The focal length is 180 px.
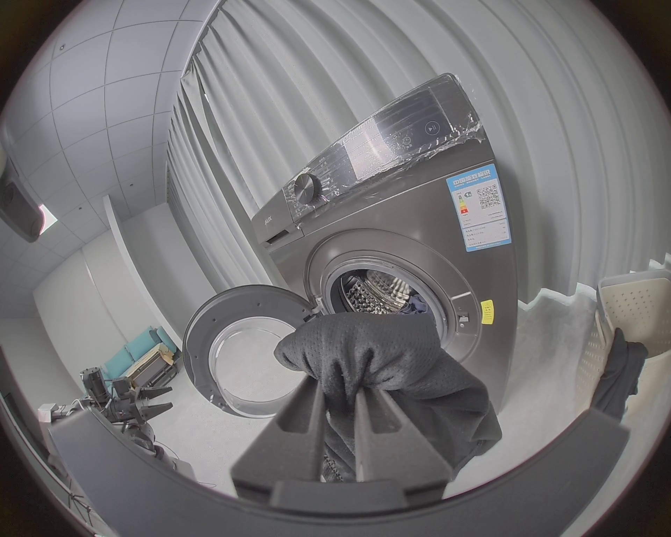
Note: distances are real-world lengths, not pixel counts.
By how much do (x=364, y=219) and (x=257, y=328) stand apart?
397 millimetres

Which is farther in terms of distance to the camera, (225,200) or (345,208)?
(225,200)

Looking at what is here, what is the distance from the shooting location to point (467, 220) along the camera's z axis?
0.688 feet

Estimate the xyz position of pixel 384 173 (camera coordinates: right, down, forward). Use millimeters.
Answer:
(69, -135, 237)

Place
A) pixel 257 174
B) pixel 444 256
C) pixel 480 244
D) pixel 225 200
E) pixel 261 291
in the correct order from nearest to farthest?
pixel 480 244
pixel 444 256
pixel 261 291
pixel 257 174
pixel 225 200

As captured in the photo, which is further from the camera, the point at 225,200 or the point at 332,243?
the point at 225,200

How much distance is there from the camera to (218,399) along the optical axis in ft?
1.36

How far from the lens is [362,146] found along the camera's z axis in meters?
0.24

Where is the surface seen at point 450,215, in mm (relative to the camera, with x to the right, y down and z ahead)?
(158, -73, 220)

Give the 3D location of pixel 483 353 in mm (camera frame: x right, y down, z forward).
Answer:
(304, 176, 289)

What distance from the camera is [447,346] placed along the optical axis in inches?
13.49

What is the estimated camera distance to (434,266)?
282mm

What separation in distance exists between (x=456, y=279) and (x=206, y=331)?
0.58 m

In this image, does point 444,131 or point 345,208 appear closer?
point 444,131

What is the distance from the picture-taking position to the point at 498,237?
0.19 m

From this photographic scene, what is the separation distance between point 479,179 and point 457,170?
0.03 metres

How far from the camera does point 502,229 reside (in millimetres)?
185

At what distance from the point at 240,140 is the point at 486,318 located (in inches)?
62.04

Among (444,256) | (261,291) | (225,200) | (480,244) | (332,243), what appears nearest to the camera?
(480,244)

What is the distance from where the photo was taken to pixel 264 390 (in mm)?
461

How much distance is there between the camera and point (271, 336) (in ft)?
1.58

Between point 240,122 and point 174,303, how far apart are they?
3.33 m

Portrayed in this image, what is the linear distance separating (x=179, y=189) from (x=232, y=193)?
63.91 inches
